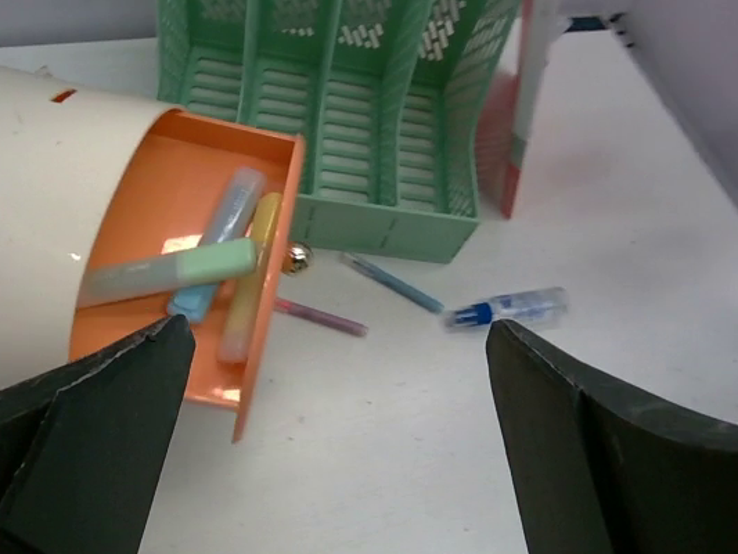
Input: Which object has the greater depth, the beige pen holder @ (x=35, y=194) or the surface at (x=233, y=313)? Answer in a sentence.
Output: Checking the beige pen holder @ (x=35, y=194) against the surface at (x=233, y=313), the farther from the camera turns out to be the surface at (x=233, y=313).
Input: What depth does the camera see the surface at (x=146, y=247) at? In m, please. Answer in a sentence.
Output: The z-distance from the camera to the surface at (x=146, y=247) is 0.342 meters.
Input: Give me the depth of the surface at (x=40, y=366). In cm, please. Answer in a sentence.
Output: Along the camera's viewing axis, the surface at (x=40, y=366) is 27.1 centimeters out.
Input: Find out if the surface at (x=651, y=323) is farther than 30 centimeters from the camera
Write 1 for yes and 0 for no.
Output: 1
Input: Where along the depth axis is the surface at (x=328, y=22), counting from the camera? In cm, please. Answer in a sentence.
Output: Measured from the camera, the surface at (x=328, y=22) is 57.3 centimeters away.
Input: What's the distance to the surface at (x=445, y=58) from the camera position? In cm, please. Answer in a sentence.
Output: The surface at (x=445, y=58) appears at a camera distance of 66.3 centimeters.
